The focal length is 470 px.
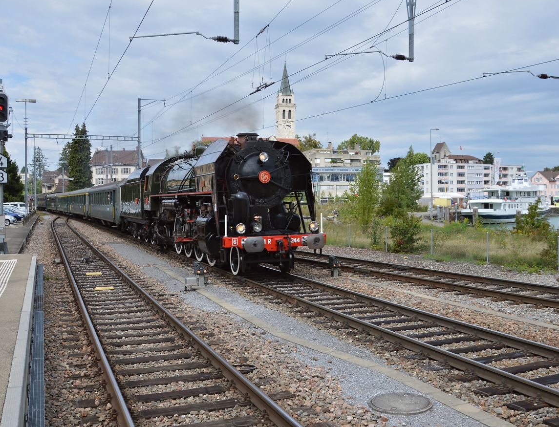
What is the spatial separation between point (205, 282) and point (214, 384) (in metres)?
6.32

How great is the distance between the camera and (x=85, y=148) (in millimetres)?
74575

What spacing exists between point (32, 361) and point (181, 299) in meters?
4.29

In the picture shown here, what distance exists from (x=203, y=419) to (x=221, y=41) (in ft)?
31.9

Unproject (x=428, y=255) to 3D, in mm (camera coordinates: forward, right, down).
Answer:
(16586, 5237, 1465)

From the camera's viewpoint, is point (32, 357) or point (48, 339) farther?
point (48, 339)

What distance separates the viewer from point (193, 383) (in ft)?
17.9

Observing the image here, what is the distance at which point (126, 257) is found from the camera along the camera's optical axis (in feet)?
56.2

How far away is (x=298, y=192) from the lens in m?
12.8

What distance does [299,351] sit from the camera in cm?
663

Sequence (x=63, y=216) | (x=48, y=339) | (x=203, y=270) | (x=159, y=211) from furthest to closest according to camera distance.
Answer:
1. (x=63, y=216)
2. (x=159, y=211)
3. (x=203, y=270)
4. (x=48, y=339)

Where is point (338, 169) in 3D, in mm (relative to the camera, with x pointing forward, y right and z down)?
(74623, 9394, -6922)

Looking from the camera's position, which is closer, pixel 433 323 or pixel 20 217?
pixel 433 323

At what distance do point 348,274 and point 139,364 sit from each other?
25.3 feet

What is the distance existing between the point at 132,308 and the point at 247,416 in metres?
5.37

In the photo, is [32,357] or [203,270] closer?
[32,357]

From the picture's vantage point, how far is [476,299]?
9.75 metres

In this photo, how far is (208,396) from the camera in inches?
202

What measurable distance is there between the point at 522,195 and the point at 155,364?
2871 inches

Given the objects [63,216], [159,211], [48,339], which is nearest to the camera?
[48,339]

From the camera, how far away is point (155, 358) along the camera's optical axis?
6261 mm

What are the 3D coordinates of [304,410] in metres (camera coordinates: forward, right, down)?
(4.75, 0.25, 1.97)

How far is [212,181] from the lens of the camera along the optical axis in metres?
11.6
